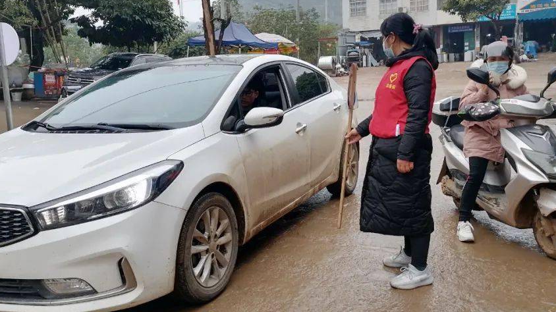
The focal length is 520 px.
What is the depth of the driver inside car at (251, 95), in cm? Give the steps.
Endpoints: (262, 83), (241, 111)
Physical span ~ 27.0 cm
Span in the image = sqrt((262 - 241)**2 + (111 - 83)**2) = 35 px
Distance = focal length * physical span / span in the image = 520 * 27.0 / 35 = 401.1 cm
